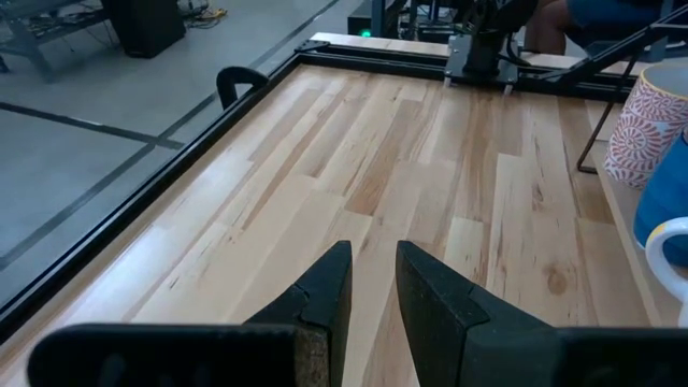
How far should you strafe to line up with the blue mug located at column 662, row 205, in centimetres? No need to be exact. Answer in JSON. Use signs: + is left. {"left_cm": -26}
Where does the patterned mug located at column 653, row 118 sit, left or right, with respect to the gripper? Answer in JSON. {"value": "right"}
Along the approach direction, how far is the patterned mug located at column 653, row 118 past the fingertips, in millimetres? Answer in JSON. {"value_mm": 231}
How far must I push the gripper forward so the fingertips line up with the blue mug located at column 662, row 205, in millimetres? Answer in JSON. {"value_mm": 175}
